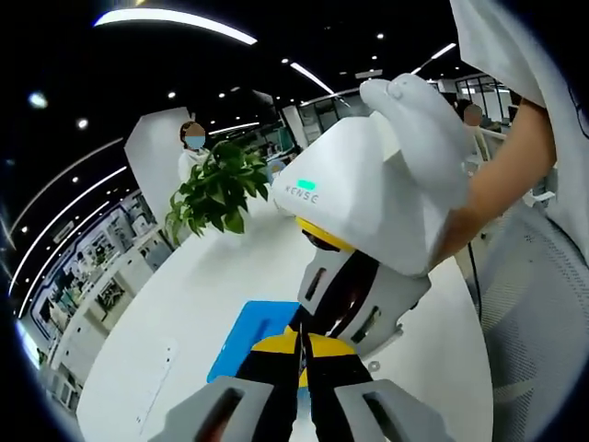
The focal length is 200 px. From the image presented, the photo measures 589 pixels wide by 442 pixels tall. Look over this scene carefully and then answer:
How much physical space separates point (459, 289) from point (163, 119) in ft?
13.12

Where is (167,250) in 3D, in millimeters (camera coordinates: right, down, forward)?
(-2562, 288, 2987)

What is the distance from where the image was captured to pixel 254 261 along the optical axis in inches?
20.87

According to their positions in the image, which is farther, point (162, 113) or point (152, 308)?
point (162, 113)

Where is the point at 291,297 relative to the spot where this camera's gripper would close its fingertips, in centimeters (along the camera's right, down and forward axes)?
(-2.7, 6.5, 25.5)

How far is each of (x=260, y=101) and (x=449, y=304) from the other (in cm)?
215.7

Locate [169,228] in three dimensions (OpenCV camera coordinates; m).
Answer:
(-0.440, -0.022, 0.529)

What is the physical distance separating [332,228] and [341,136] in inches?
1.44

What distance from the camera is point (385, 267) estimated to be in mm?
101

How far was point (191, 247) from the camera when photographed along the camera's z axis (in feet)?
2.72

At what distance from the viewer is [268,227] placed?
26.86 inches

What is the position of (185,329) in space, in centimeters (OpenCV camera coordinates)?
(-29.5, 23.4, 37.9)

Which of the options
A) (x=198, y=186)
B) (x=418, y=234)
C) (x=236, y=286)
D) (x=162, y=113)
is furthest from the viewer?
(x=162, y=113)

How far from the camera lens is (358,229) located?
0.06 metres

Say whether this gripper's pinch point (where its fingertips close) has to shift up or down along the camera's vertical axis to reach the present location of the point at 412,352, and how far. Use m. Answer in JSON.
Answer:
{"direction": "down", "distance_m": 0.099}

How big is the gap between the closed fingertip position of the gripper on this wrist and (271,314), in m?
0.23

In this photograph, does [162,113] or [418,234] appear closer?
[418,234]

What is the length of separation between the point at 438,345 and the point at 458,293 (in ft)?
0.32

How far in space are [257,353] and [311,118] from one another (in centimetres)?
614.8

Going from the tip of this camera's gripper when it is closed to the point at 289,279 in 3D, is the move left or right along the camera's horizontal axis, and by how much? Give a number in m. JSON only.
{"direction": "left", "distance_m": 0.034}

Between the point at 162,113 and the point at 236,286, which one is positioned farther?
the point at 162,113

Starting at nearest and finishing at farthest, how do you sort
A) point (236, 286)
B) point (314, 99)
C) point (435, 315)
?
1. point (435, 315)
2. point (236, 286)
3. point (314, 99)

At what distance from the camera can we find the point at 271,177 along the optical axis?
62.3 centimetres

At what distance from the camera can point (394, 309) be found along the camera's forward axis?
9.5 centimetres

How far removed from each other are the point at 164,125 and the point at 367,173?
382.7 cm

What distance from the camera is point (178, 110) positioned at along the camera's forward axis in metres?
2.49

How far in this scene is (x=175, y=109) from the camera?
2.43 metres
